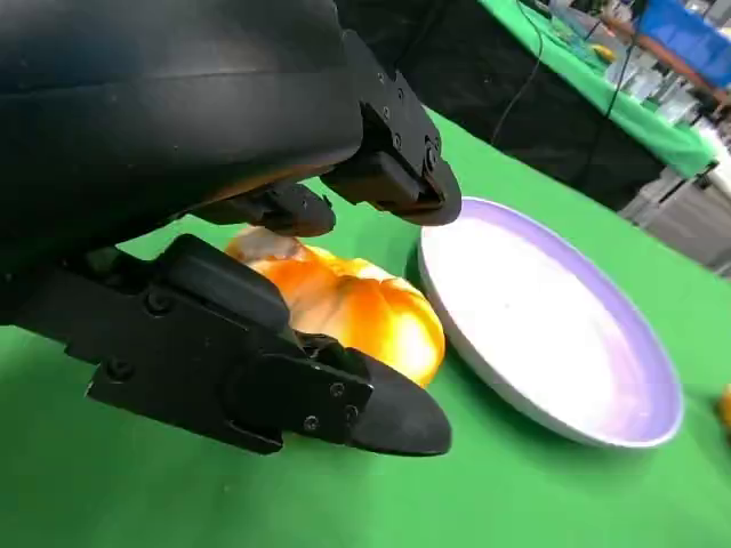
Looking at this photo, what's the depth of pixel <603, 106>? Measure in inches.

35.2 in.

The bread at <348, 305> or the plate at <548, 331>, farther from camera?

That's the plate.

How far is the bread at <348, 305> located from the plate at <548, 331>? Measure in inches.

roughly 7.7 in

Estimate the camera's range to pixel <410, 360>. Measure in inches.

About 6.4 in from the camera.

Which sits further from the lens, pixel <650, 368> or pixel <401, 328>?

It's pixel <650, 368>.

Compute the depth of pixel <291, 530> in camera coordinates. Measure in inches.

The camera is 5.8 in from pixel <291, 530>.

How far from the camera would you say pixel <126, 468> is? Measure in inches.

Roughly 5.4 in from the viewpoint.

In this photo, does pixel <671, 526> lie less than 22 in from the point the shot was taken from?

Yes.

